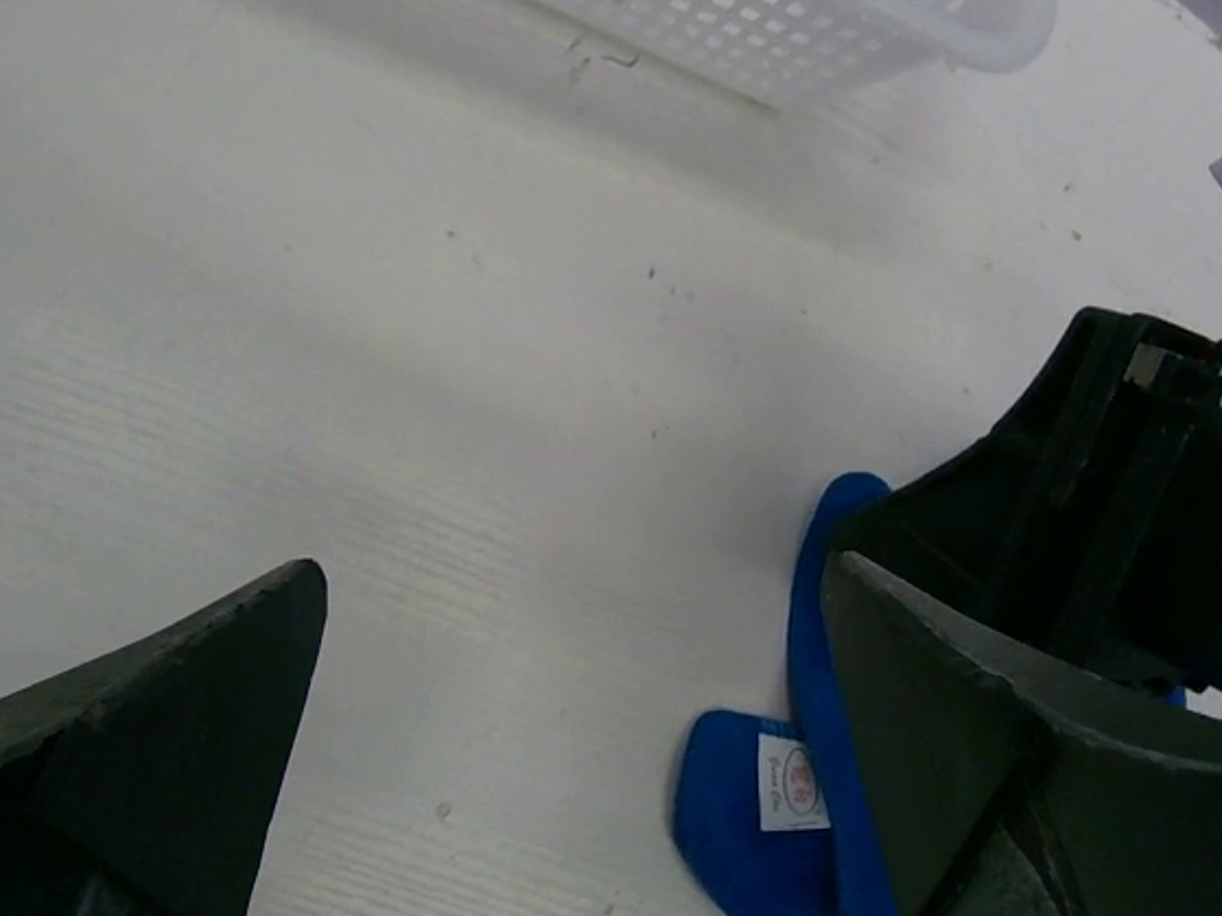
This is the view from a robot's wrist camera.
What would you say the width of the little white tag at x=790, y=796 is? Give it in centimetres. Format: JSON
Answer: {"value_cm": 2.0}
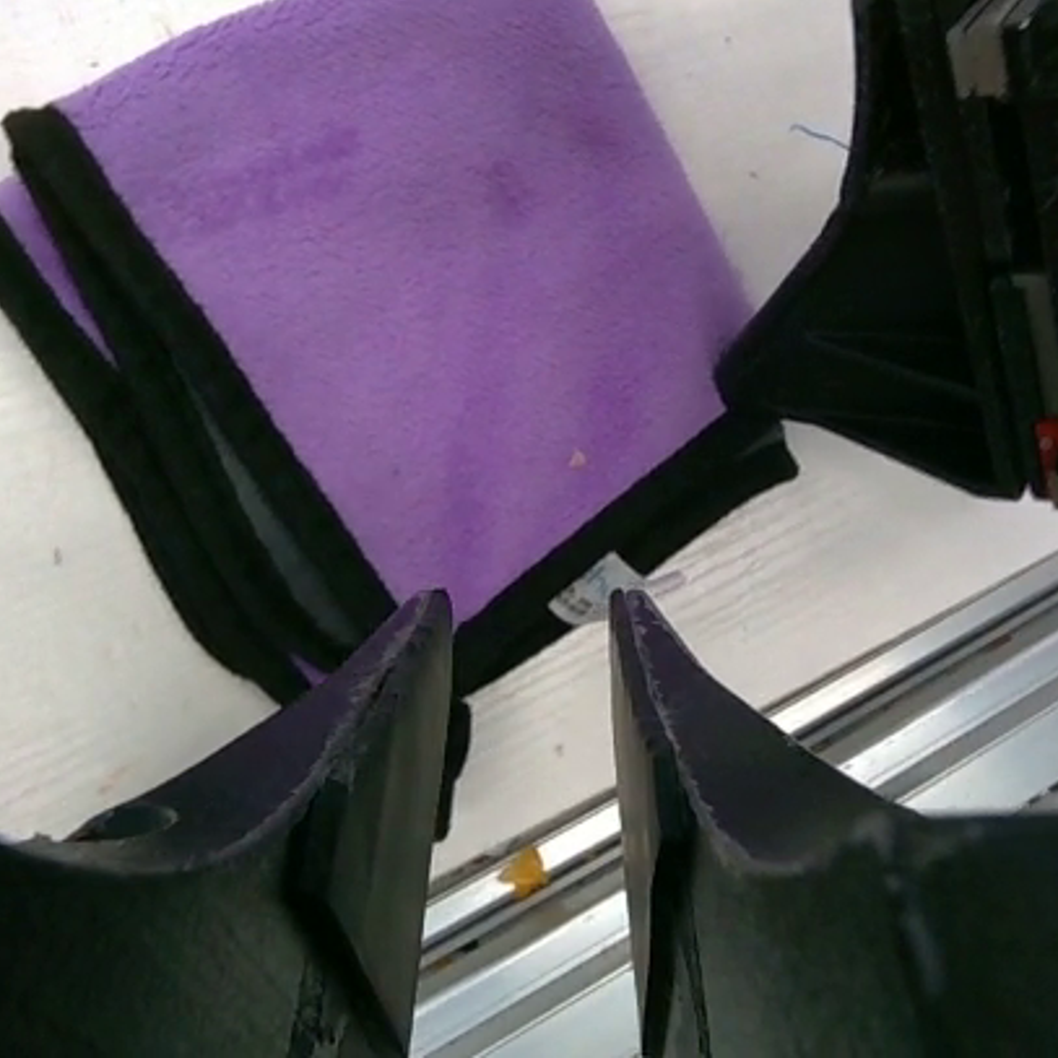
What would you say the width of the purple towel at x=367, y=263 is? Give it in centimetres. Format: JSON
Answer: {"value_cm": 15.4}
